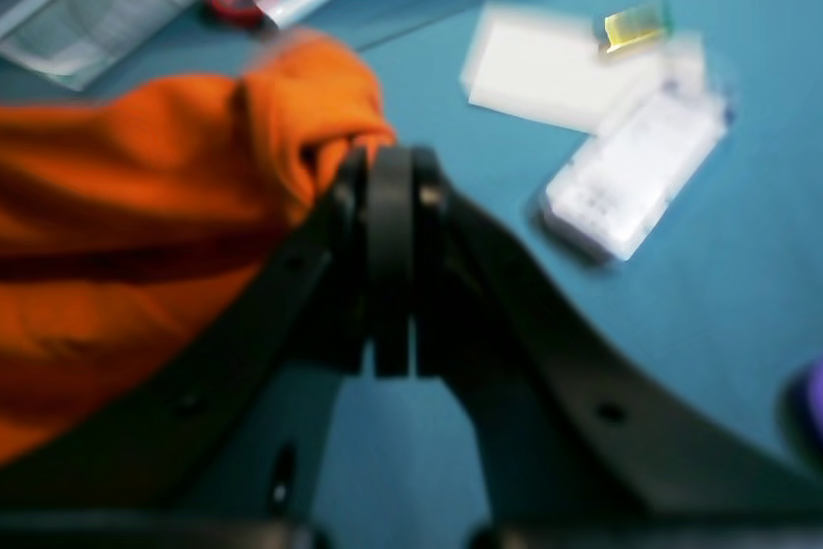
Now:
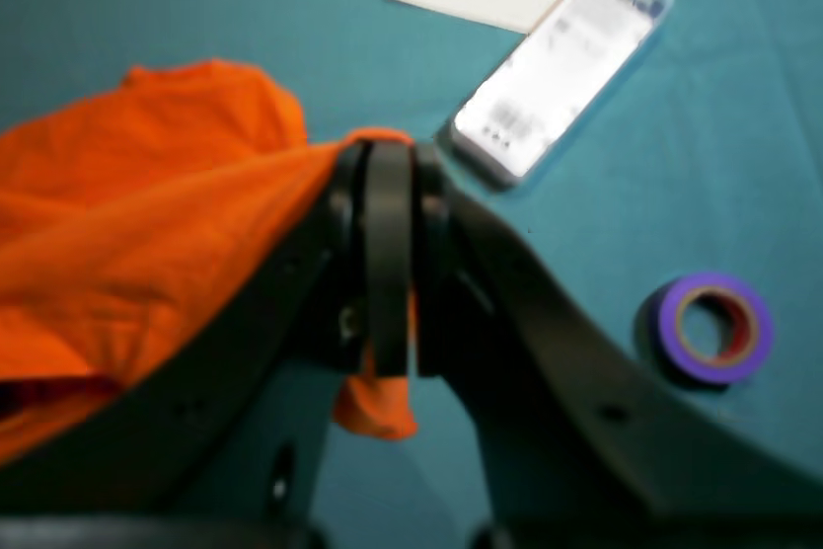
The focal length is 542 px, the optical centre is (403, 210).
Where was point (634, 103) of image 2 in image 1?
[723, 189]
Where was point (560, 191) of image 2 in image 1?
[665, 270]
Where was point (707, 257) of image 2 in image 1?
out of view
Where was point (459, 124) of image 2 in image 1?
[550, 204]
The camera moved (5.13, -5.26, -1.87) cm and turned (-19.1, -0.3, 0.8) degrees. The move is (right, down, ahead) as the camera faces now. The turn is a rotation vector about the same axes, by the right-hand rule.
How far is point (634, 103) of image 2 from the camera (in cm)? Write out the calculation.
In image 1: (723, 189)
Lens distortion: small
With the camera's turn undone = (723, 189) rotated by (19.1, 0.3, -0.8) degrees = (749, -7)
Parallax in x = 749 − 634 = 115 px
Pixels from centre = 749 − 403 = 346 px
Depth = (focal length × move right − pixels from centre × move ahead) / parallax = (542 × 5.13 − 346 × (-1.87)) / 115 = (2780.46 − (-647.02)) / 115 = 3427.48 / 115 = 29.8 cm
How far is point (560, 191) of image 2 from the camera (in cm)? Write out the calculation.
In image 1: (665, 270)
Lens distortion: small
With the camera's turn undone = (665, 270) rotated by (19.1, 0.3, -0.8) degrees = (673, 83)
Parallax in x = 673 − 560 = 113 px
Pixels from centre = 673 − 403 = 270 px
Depth = (focal length × move right − pixels from centre × move ahead) / parallax = (542 × 5.13 − 270 × (-1.87)) / 113 = (2780.46 − (-504.9)) / 113 = 3285.36 / 113 = 29.1 cm
